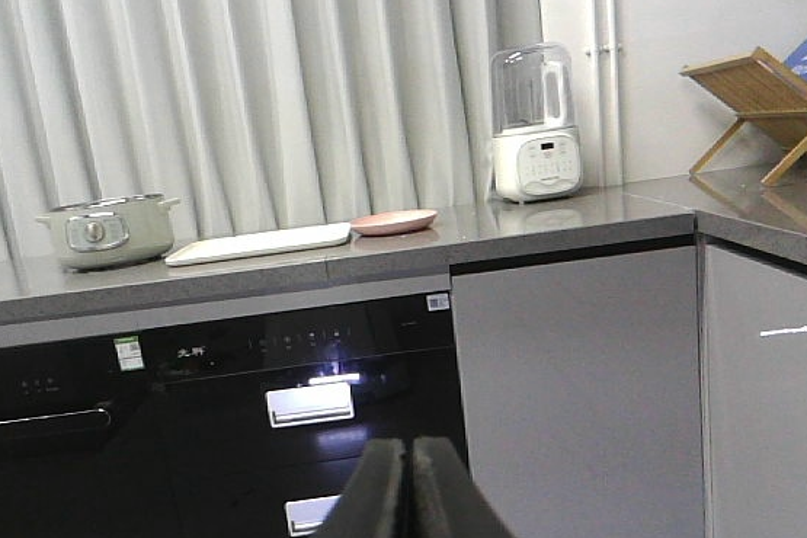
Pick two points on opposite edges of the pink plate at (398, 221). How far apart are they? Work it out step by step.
Real size ≈ 17.8 cm
Endpoints: (353, 229), (435, 216)
Apparent size = √((435 - 353)² + (229 - 216)²) = 83 px
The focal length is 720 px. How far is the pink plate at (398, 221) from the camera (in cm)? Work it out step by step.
Distance from the camera = focal length × real size / apparent size = 720 × 17.8 / 83 = 154.4 cm
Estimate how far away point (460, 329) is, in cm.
138.2
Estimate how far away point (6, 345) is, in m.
1.361
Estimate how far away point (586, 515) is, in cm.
149.9
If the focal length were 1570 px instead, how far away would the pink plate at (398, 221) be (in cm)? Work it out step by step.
Distance from the camera = focal length × real size / apparent size = 1570 × 17.8 / 83 = 336.7 cm
